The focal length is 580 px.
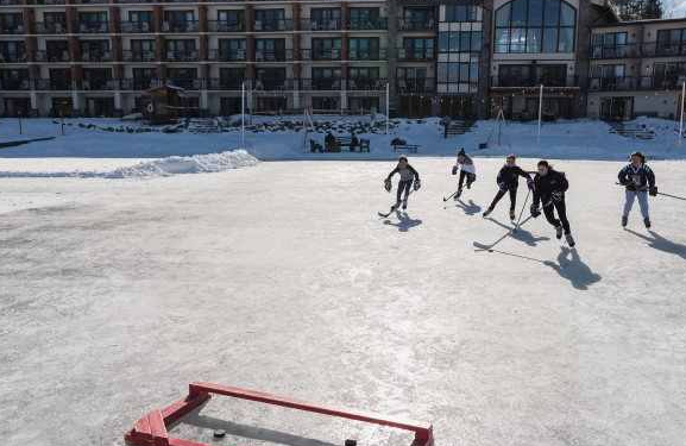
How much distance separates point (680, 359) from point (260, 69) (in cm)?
5070

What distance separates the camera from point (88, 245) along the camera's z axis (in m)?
10.6

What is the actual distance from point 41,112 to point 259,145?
2871cm

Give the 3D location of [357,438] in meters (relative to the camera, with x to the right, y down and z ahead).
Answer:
(0.11, 1.59, 4.18)

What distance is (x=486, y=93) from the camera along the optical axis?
162ft

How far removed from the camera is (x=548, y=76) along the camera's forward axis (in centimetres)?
4880

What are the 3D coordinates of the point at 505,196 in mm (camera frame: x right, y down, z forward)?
(4782, -760, 16796)

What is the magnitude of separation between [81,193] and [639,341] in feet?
53.7

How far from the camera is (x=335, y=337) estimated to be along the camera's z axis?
6.04m

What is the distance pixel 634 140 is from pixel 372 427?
40.5 m

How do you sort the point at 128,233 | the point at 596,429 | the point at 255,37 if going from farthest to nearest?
the point at 255,37 > the point at 128,233 > the point at 596,429

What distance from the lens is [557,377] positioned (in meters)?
4.98

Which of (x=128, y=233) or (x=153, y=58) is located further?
(x=153, y=58)

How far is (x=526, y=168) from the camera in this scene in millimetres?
25869

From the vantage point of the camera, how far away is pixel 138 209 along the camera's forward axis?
14.7m

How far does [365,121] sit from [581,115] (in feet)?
61.1

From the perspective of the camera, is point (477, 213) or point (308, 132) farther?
point (308, 132)

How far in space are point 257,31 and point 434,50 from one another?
15536mm

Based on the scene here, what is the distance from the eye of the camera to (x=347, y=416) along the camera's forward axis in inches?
158

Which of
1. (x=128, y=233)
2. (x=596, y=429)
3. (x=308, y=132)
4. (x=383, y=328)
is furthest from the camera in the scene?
(x=308, y=132)

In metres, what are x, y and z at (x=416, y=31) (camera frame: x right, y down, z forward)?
(6.40, -16.43, 50.45)

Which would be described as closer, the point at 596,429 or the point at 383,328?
the point at 596,429

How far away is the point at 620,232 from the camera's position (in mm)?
11527
